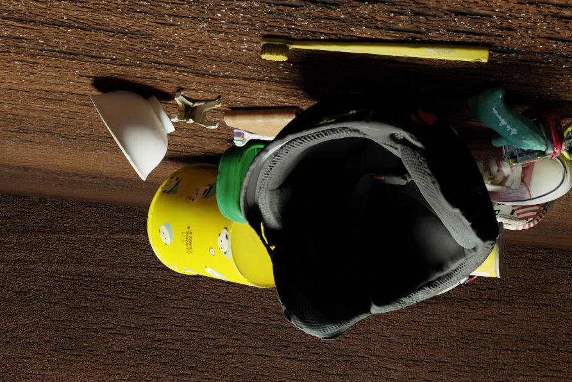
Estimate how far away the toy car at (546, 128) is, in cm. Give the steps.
Opposite edges: (502, 146), (565, 146)
Physical size ≈ 7.0 cm
Size in the image = 565 - 502 = 63 px
Focal length ≈ 590 px
Depth = focal length * physical size / size in the image = 590 * 7.0 / 63 = 65.6 cm
